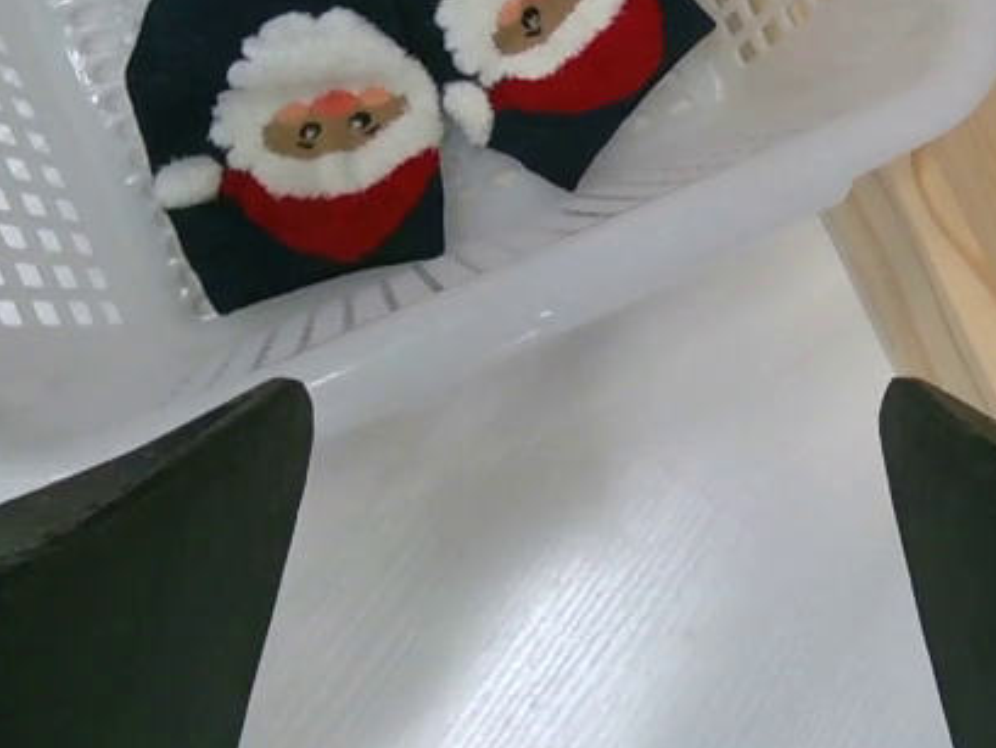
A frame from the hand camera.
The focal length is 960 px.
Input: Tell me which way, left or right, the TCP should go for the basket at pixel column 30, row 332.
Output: Left.
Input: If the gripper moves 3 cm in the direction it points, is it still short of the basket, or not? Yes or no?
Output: Yes.
